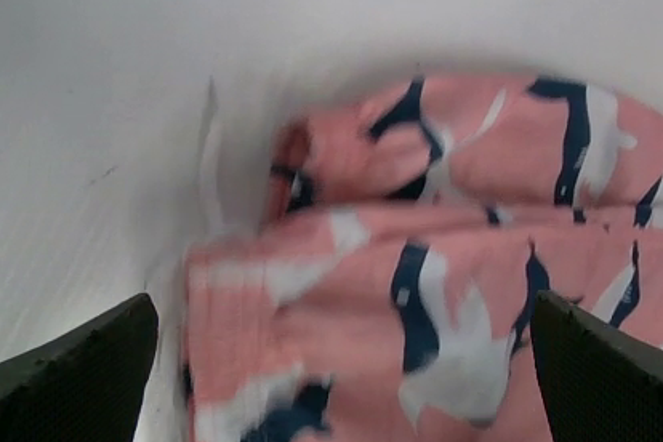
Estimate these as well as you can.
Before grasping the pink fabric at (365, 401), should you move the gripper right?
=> Yes.
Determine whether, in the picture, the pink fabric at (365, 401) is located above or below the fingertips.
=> Below.
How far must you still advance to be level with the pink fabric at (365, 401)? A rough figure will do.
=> 3 cm.
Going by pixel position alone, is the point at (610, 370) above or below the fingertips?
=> Below.
